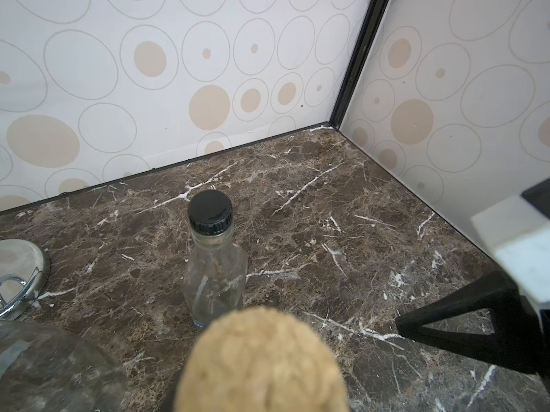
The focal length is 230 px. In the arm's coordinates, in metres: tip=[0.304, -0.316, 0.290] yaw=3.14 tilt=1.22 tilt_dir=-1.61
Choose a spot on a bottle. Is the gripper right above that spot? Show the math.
Bottle: at (216, 271)
Spot straight below the gripper: (231, 402)
Offset right in the picture ~ -0.021 m
Offset up in the picture ~ 0.059 m
Picture right, in the arm's axes = (cos(yaw), sin(yaw)) = (cos(3.14), sin(3.14)) = (-1.000, 0.002)
Picture up, in the arm's axes = (-sin(yaw), cos(yaw)) = (-0.002, -1.000)
Move = offset right * picture right + offset up * picture up = -0.021 * (-1.000, 0.002) + 0.059 * (-0.002, -1.000) = (0.021, -0.059) m
Goal = tip + move = (0.304, -0.316) + (0.021, -0.059) = (0.325, -0.375) m
Length of the move = sqrt(0.021**2 + (-0.059)**2) = 0.063 m
Lined up (within 0.02 m)? 0.063 >= 0.02, so no
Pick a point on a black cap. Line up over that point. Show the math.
Black cap: at (209, 209)
Spot straight below the gripper: (231, 402)
Offset right in the picture ~ -0.025 m
Offset up in the picture ~ 0.069 m
Picture right, in the arm's axes = (cos(yaw), sin(yaw)) = (cos(3.14), sin(3.14)) = (-1.000, 0.002)
Picture up, in the arm's axes = (-sin(yaw), cos(yaw)) = (-0.002, -1.000)
Move = offset right * picture right + offset up * picture up = -0.025 * (-1.000, 0.002) + 0.069 * (-0.002, -1.000) = (0.025, -0.069) m
Goal = tip + move = (0.304, -0.316) + (0.025, -0.069) = (0.329, -0.385) m
Length of the move = sqrt(0.025**2 + (-0.069)**2) = 0.073 m
Lined up already (within 0.02 m)? 0.073 >= 0.02, so no
